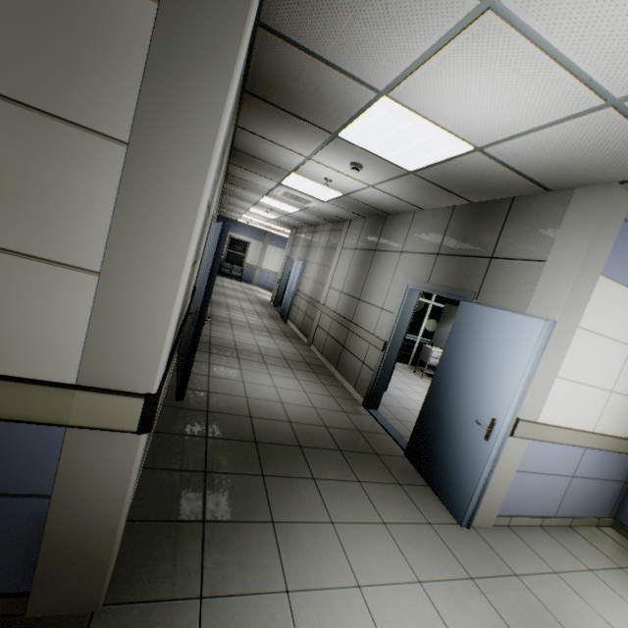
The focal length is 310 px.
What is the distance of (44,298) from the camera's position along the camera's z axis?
3.94 feet

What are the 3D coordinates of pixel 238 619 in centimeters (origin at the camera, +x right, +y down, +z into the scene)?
(-40, 162, 166)

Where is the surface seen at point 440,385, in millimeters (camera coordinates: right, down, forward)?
(1462, 825, 3641)

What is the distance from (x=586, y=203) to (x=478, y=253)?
43.9 inches

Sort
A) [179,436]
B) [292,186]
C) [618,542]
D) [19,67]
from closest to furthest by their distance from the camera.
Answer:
[19,67], [179,436], [618,542], [292,186]

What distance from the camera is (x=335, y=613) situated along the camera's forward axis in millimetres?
1840

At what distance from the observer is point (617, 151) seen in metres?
2.21

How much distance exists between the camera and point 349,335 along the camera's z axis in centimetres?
623

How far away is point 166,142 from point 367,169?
3286 millimetres

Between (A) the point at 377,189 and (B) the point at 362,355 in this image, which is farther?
(B) the point at 362,355

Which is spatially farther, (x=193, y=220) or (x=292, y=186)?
(x=292, y=186)

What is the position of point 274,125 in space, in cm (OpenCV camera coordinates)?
(-45, -213, 354)

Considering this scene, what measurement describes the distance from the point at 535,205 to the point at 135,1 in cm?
358

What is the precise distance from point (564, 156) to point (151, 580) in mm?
3979

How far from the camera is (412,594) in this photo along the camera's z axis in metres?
2.12

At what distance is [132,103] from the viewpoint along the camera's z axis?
1150 millimetres

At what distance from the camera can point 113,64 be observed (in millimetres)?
1109

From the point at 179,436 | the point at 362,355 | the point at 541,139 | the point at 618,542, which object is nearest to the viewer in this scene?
the point at 541,139

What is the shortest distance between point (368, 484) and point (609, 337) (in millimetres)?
2764

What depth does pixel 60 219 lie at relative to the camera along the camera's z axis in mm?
1162

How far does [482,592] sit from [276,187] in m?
6.57

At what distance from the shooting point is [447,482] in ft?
10.4

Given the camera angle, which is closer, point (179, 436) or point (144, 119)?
point (144, 119)
